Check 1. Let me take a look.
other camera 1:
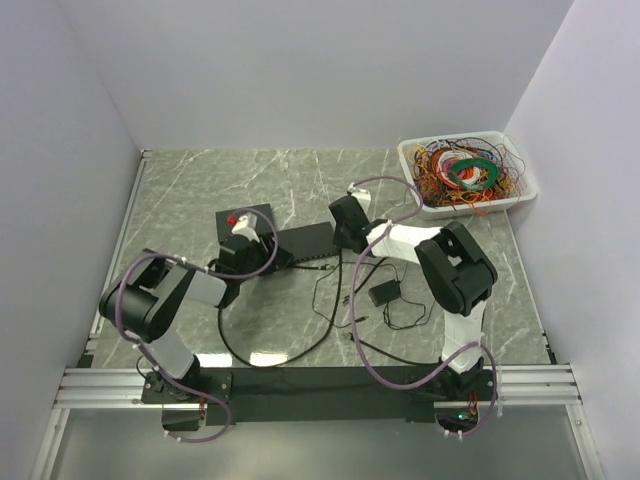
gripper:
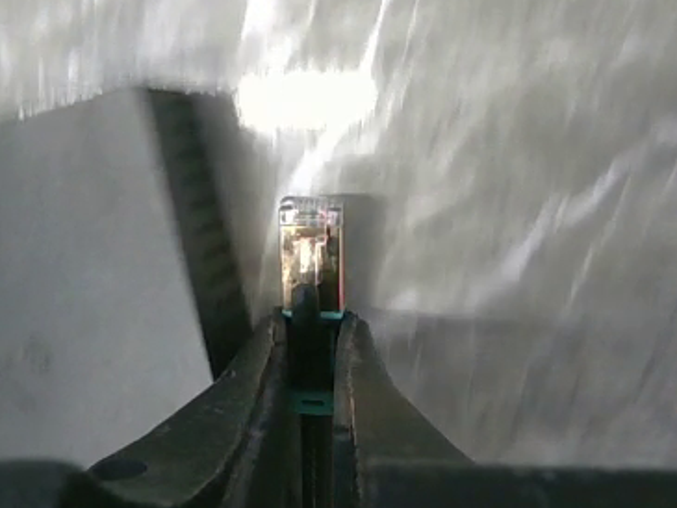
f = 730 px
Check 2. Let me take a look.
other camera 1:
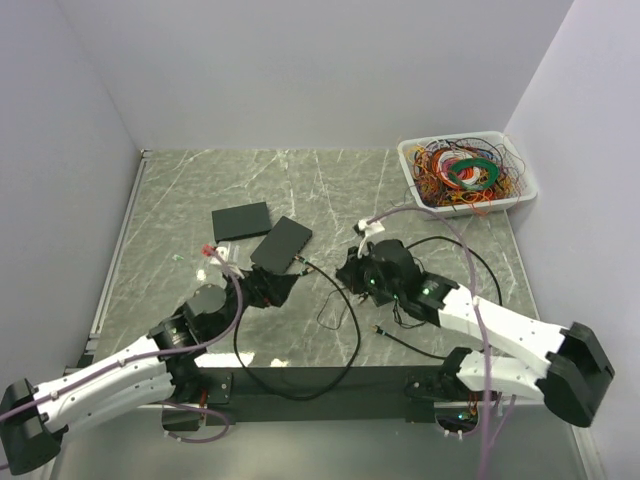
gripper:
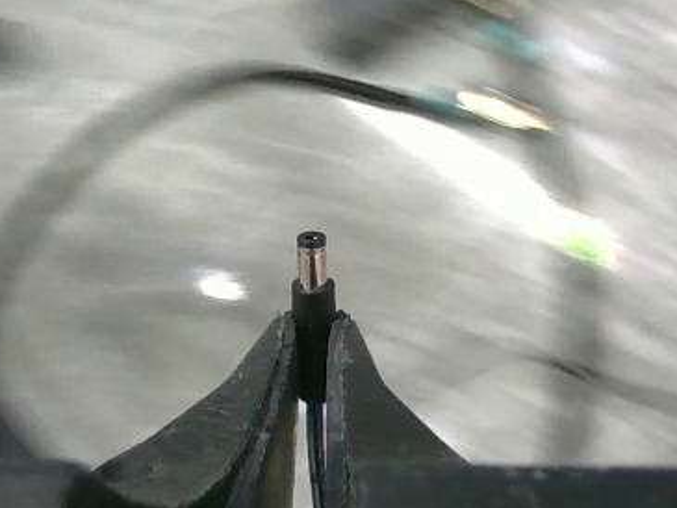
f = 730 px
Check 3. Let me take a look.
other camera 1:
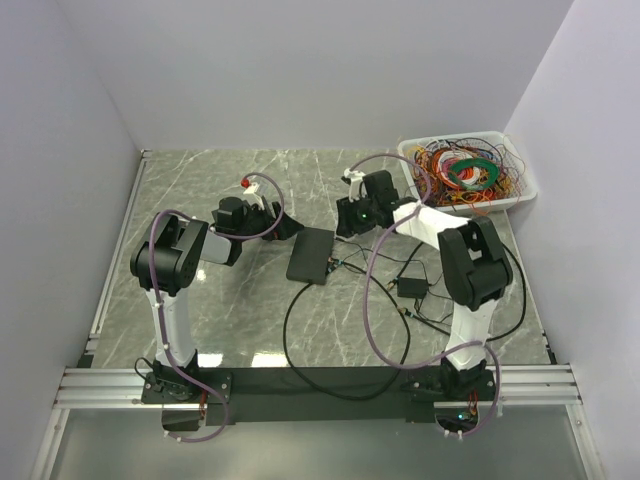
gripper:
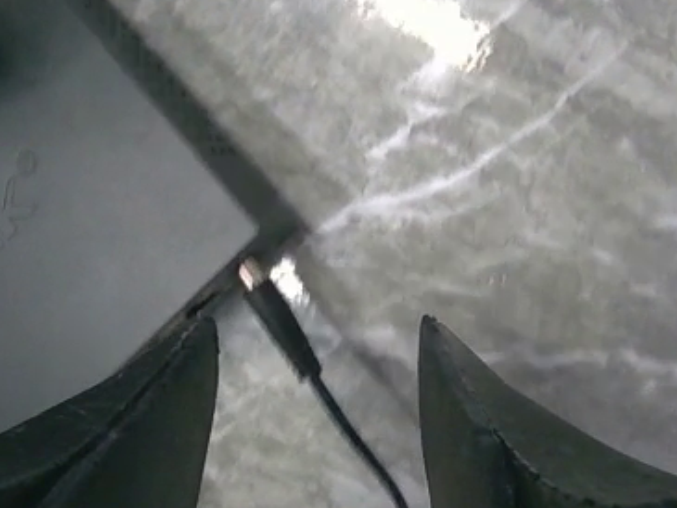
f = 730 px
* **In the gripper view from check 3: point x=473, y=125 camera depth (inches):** 7
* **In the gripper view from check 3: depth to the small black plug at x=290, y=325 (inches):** 7
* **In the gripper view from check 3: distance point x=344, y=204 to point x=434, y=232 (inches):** 1
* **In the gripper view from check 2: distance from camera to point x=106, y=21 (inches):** 15
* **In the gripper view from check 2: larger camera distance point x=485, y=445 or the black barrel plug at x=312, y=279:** point x=485, y=445
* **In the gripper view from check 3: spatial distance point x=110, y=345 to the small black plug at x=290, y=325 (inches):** 2
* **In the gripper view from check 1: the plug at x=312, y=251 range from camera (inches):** 5
